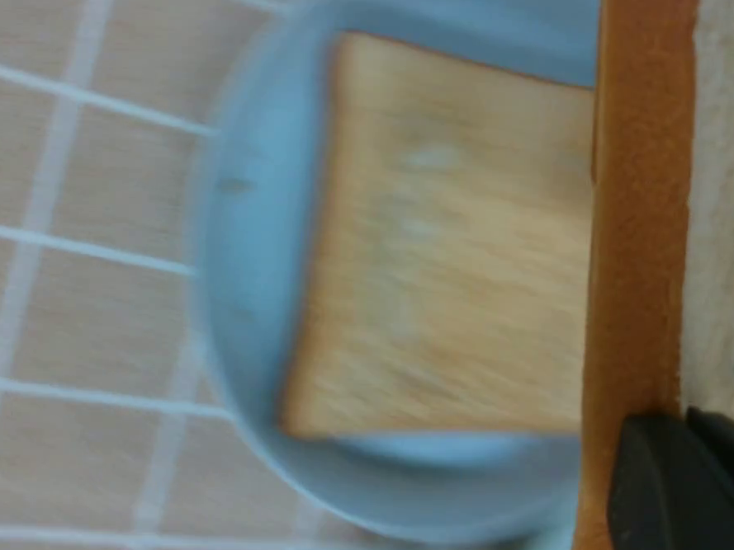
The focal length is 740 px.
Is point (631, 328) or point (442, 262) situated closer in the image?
point (631, 328)

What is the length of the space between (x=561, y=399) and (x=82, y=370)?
0.143 meters

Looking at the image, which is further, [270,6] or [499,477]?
[499,477]

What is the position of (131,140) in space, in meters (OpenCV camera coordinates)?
(-0.062, -0.036, 0.199)

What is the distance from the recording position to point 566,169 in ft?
0.751

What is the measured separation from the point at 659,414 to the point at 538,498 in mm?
149

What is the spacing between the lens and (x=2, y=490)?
0.196 metres

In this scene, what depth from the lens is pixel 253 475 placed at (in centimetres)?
22.0

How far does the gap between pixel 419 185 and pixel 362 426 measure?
0.231 feet

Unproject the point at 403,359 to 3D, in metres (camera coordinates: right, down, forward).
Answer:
(0.010, 0.024, 0.214)

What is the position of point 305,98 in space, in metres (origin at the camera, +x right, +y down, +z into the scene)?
(-0.017, -0.049, 0.208)

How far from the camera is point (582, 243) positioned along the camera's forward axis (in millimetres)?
233

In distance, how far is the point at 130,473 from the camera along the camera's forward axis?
20.7cm

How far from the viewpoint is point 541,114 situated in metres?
0.224

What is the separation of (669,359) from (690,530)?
2.4cm

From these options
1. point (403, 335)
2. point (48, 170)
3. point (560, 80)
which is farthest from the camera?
point (560, 80)

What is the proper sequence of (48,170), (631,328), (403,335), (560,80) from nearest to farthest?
(631,328) → (48,170) → (403,335) → (560,80)

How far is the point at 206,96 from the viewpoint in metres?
0.205

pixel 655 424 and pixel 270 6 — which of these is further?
pixel 270 6

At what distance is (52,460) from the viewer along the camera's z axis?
0.200 metres

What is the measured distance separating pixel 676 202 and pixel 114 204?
148 mm

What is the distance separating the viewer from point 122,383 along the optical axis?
0.671 feet

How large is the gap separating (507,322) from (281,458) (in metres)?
0.079
